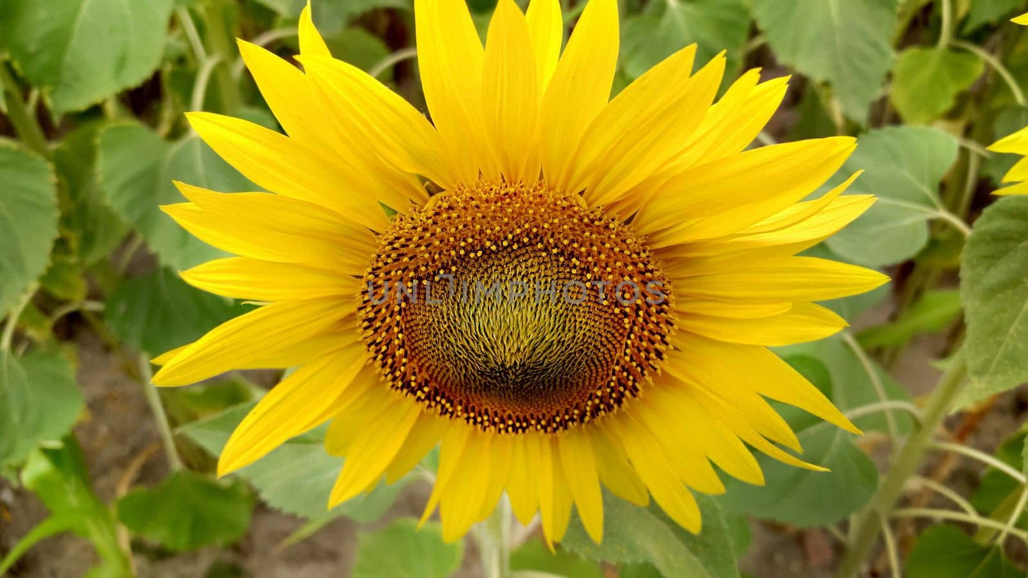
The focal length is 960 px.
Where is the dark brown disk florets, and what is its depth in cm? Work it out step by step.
Location: (513, 307)
Endpoints: (362, 291), (671, 325)
Size in the image = sqrt((671 - 362)^2 + (325 - 291)^2) = 311 px
Actual size ≈ 9.8 cm
Depth = focal length * actual size / size in the image = 960 * 9.8 / 311 = 30.3 cm
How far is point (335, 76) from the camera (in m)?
0.268
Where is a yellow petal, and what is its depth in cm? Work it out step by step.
Location: (740, 188)
Endpoints: (637, 229), (856, 141)
Size in the image = sqrt((856 - 637)^2 + (229 - 141)^2) = 236 px
Actual size ≈ 6.7 cm
Depth = focal length * actual size / size in the image = 960 * 6.7 / 236 = 27.3 cm
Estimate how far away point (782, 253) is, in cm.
28.3
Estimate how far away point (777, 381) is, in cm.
29.0
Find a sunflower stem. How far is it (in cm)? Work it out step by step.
Location: (159, 415)
Endpoints: (140, 354), (177, 470)
Size in the image = sqrt((177 - 140)^2 + (470 - 354)^2) = 122 px
Actual size ≈ 6.8 cm
Depth = focal length * actual size / size in the image = 960 * 6.8 / 122 = 53.5 cm
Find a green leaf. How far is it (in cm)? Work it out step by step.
Location: (292, 471)
Endpoints: (187, 424), (383, 512)
Size in the image = sqrt((383 - 187)^2 + (512 - 424)^2) = 215 px
Actual size ≈ 8.6 cm
Depth = focal length * actual size / size in the image = 960 * 8.6 / 215 = 38.4 cm
